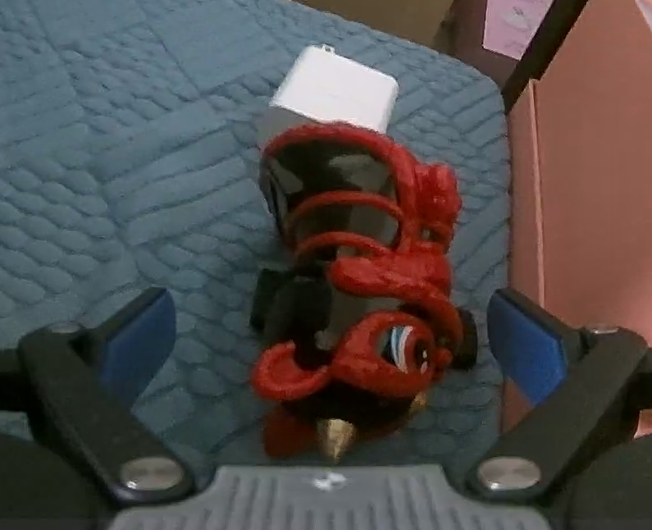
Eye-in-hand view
### If I'm looking through this camera, how far away is the point at [380, 450]? Measure in cm.
20.4 cm

### which of the point at [80, 124] and the point at [425, 148] does the camera see from farther away
the point at [425, 148]

### Is the point at [329, 330] more remote from the camera than the point at [547, 217]? Reply YES or NO.
NO

### The point at [424, 211] is how far from the camera? Measure in cm.
18.9 cm

### For this image, determine the depth of the point at [287, 95]. Measure in cm.
25.7 cm

### Estimate the true distance between the point at [424, 211] and the point at [80, 124]. Measure in cm.
15.7 cm

